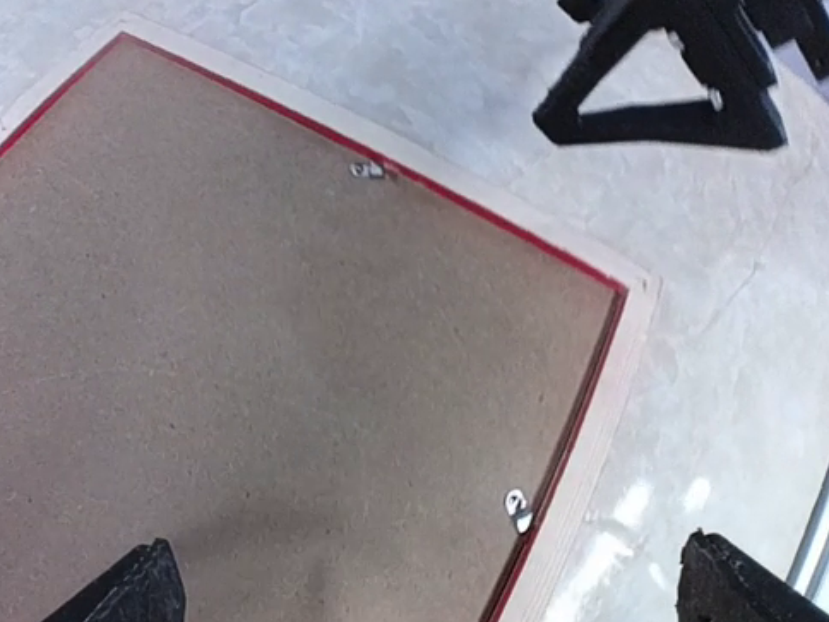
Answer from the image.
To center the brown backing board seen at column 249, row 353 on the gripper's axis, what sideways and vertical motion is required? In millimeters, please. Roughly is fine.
left by 71mm, down by 47mm
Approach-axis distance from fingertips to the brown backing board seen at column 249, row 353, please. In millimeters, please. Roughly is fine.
about 144mm
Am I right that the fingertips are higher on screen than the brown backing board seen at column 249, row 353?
no
